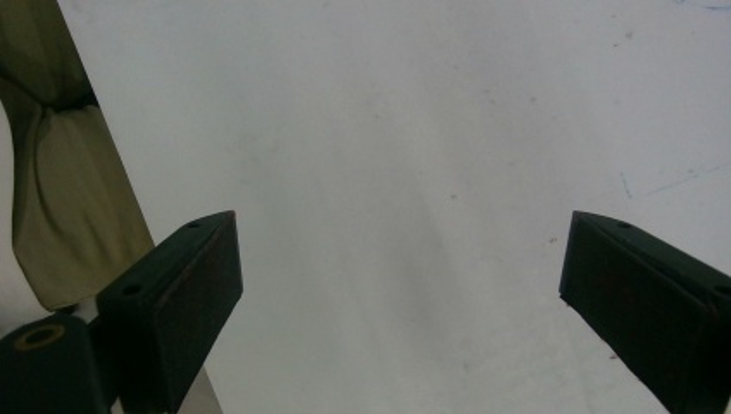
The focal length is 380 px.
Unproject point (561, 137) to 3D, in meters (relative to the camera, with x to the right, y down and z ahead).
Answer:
(0.103, -0.036, 0.196)

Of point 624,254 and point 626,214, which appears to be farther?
point 626,214

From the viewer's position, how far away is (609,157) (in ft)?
0.64

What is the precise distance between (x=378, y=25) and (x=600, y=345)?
0.684 feet

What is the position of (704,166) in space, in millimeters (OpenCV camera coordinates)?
(175, -21, 192)

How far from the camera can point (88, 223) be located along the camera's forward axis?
311 mm

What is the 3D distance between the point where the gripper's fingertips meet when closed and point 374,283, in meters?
0.10

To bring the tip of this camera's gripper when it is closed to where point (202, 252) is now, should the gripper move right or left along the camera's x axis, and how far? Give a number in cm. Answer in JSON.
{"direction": "left", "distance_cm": 4.2}

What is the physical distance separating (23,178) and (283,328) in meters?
0.27

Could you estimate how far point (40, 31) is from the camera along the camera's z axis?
0.34 metres

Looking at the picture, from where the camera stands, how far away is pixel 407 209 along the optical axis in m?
0.20

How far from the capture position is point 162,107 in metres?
0.21

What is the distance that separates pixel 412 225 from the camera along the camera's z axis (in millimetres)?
202

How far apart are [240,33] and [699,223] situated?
26.3cm

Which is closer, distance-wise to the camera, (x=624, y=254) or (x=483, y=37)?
(x=624, y=254)

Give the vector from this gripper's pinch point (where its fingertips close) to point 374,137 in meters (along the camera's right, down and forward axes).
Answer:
(-0.004, -0.044, 0.088)

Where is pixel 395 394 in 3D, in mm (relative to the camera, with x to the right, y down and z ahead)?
(17, 104, 207)

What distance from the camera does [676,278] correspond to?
6.5 centimetres

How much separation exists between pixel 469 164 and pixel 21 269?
35.1 centimetres

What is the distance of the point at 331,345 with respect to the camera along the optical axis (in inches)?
8.20

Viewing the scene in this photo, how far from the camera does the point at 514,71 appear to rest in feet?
0.64

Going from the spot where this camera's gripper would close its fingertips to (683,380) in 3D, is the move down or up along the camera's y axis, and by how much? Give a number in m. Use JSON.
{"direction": "down", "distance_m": 0.023}

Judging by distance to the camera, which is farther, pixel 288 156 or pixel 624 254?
pixel 288 156

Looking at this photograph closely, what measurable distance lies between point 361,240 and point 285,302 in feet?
0.18
